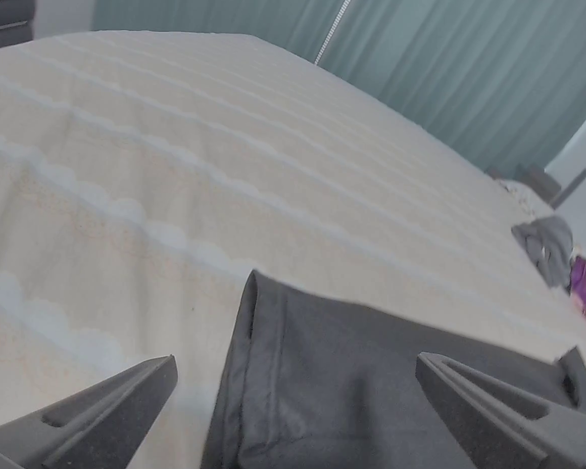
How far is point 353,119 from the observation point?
53.3cm

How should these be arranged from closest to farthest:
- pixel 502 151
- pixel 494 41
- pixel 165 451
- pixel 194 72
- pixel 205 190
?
pixel 165 451 < pixel 205 190 < pixel 194 72 < pixel 494 41 < pixel 502 151

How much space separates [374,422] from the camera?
4.45 inches

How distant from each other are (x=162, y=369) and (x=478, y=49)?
1.791 metres

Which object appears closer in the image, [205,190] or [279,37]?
[205,190]

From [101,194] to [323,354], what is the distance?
0.535ft

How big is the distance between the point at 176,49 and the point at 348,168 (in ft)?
1.374

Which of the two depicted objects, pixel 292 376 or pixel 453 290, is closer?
pixel 292 376

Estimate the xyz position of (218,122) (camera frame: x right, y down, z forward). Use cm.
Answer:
(-8.0, -12.1, 26.4)

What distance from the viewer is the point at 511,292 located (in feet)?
1.007

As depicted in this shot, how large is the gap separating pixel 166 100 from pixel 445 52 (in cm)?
155.0

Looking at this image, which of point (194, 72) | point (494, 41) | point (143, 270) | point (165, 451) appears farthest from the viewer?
point (494, 41)

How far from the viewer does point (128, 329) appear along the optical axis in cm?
10.2

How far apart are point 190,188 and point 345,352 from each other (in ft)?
0.485

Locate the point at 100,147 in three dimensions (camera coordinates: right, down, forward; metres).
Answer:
(-0.144, -0.065, 0.164)

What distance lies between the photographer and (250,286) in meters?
0.146

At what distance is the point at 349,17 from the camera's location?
1.116 meters

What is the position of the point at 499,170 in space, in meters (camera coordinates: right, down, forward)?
(1.432, -0.447, 1.488)

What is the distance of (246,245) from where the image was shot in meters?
0.166

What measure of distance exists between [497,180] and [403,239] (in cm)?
149.9

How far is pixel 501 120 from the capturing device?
4.147ft

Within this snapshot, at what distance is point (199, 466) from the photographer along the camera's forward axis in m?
0.077

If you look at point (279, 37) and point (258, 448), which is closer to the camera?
point (258, 448)
